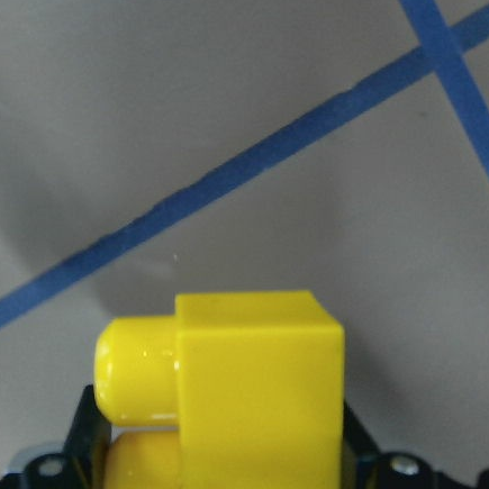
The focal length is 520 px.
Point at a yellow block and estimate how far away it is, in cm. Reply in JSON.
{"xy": [256, 382], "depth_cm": 11.7}
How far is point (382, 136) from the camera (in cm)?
18.7
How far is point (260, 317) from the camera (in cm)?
12.4
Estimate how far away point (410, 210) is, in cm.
19.1
